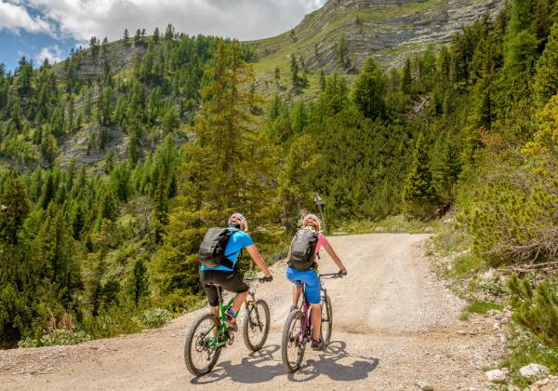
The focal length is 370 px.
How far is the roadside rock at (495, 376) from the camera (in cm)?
524.2
